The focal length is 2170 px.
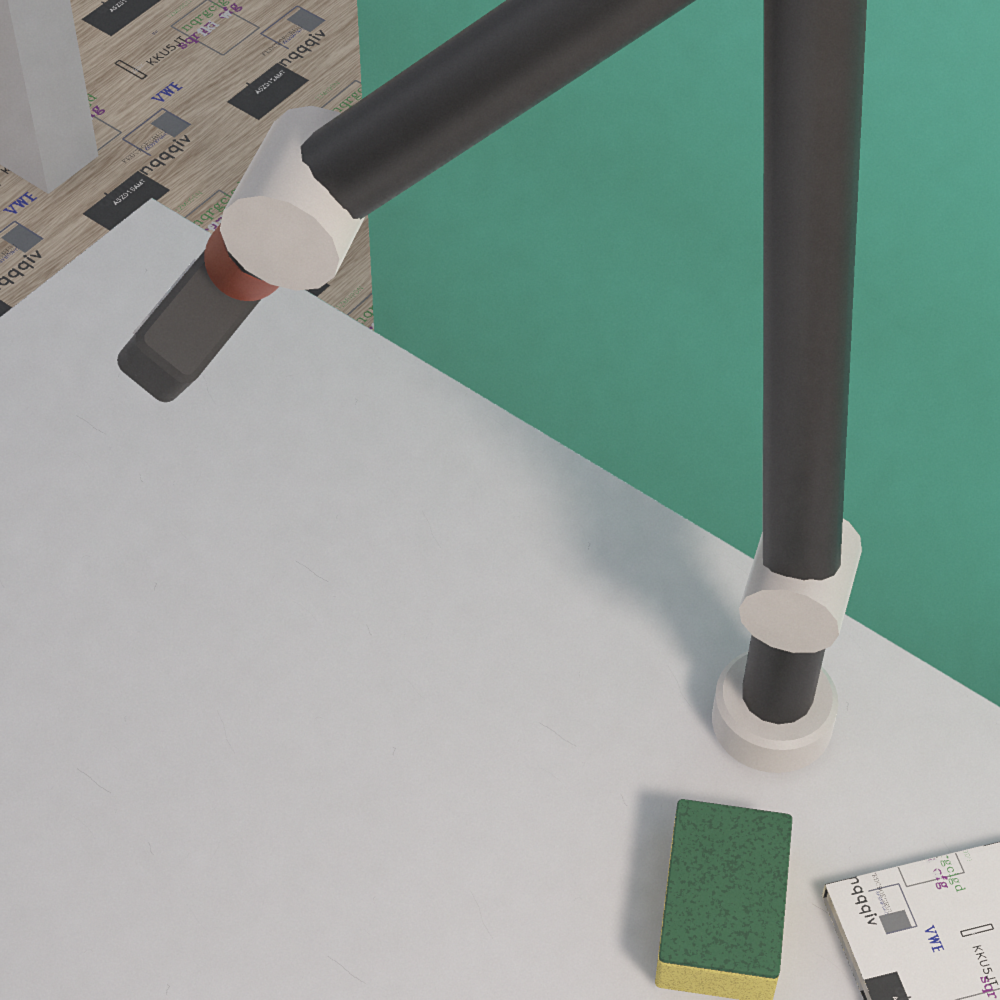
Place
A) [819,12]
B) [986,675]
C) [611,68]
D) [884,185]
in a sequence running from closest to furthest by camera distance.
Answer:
[819,12]
[884,185]
[611,68]
[986,675]

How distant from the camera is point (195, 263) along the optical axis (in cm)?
110.9

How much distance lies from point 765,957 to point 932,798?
6.98 inches

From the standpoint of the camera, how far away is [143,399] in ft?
5.026

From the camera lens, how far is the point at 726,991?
1246 mm

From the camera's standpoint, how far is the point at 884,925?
1.267 m

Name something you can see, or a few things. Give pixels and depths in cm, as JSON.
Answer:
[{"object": "sponge", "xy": [725, 901], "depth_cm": 124.9}]

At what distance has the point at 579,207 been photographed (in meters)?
1.759

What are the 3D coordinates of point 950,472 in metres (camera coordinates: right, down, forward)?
(0.348, -0.021, 1.674)

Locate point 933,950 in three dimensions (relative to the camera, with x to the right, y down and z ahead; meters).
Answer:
(0.252, 0.261, 1.257)

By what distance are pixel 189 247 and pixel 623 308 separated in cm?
38.3

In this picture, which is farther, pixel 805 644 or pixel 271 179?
pixel 805 644

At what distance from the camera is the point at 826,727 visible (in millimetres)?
1331

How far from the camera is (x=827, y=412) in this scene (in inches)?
43.64

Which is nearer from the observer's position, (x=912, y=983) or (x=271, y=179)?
(x=271, y=179)

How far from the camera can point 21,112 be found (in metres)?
2.454

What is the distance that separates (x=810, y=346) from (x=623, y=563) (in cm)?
40.3

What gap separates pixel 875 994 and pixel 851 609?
668 mm
